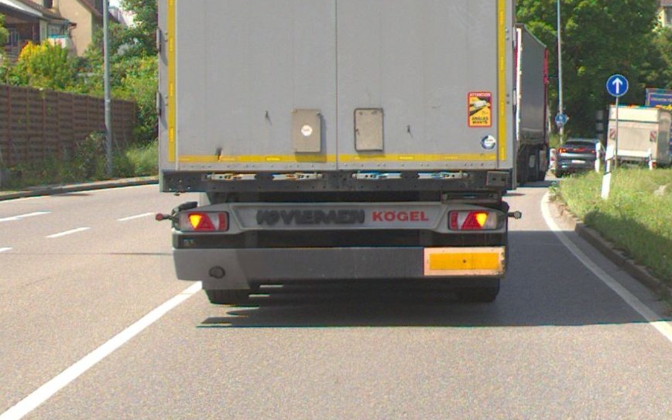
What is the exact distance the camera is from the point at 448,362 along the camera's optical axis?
54.1ft

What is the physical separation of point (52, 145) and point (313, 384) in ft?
144

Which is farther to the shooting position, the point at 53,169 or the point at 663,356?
the point at 53,169

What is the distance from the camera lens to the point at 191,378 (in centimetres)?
1558

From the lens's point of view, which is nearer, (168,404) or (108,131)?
(168,404)

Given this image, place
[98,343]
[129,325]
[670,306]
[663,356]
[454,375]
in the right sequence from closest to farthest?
1. [454,375]
2. [663,356]
3. [98,343]
4. [129,325]
5. [670,306]

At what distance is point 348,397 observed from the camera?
47.7ft

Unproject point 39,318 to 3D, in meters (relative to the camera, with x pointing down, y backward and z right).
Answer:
(0.81, -20.05, -2.23)

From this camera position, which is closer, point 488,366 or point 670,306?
point 488,366

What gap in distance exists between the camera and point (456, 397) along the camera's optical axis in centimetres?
1447

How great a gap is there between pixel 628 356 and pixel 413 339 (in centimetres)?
187

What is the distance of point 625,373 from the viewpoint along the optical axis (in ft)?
51.5

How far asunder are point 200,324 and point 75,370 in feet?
11.2

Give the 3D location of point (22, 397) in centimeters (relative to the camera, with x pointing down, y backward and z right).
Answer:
(101, -1445, -170)

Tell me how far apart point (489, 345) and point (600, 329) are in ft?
3.58

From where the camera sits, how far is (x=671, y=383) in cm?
1509

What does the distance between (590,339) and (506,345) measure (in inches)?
22.5

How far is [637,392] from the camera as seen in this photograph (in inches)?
578

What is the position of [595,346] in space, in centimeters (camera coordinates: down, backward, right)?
(92, -1799, 176)

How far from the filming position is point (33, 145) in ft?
186

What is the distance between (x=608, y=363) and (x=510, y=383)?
4.33 feet

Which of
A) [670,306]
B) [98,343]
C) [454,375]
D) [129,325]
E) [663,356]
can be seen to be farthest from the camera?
[670,306]

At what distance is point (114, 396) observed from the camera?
14.6 metres
